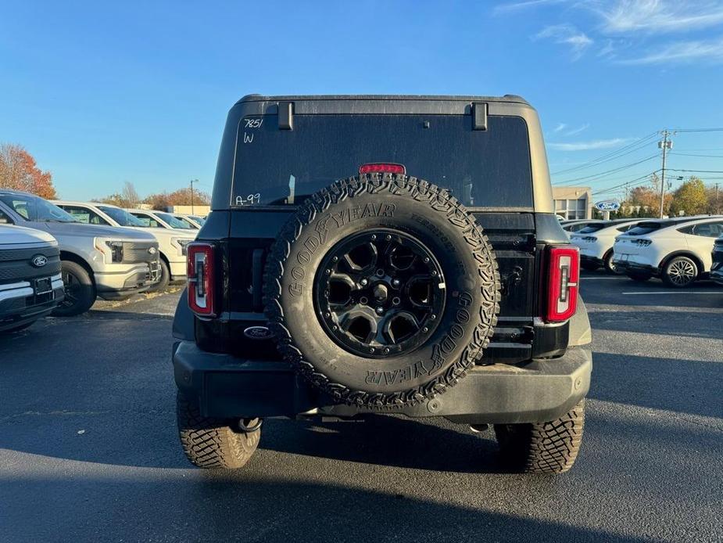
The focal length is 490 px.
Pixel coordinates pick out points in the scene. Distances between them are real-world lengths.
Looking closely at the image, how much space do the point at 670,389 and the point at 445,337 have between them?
3462mm

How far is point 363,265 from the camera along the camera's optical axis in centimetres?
230

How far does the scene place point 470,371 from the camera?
2.36m

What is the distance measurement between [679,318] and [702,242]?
163 inches

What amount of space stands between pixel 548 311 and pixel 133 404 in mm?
3442

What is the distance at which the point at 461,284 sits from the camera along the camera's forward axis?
215cm

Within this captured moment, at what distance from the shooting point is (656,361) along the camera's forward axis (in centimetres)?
539

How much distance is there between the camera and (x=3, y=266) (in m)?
5.34

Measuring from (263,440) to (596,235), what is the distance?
42.6ft

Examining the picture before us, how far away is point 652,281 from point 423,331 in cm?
1228

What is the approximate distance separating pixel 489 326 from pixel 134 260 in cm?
745

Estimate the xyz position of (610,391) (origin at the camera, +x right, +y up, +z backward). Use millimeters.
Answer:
(2251, -1083, -4434)

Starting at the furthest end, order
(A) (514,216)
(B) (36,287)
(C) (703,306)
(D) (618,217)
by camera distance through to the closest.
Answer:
(D) (618,217) > (C) (703,306) > (B) (36,287) > (A) (514,216)

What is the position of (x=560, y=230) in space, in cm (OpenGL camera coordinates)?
(104, 21, -256)

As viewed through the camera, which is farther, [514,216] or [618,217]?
[618,217]

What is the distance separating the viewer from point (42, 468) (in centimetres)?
309

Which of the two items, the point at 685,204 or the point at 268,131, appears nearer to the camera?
the point at 268,131

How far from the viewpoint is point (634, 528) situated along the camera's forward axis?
2.44 meters

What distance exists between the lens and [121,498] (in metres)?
2.74

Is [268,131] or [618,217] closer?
[268,131]

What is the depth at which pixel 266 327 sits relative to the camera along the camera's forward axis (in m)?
2.45

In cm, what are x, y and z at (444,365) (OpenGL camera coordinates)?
(37, -41, -216)

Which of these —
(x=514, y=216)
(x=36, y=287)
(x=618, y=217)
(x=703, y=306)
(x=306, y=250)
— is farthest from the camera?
(x=618, y=217)
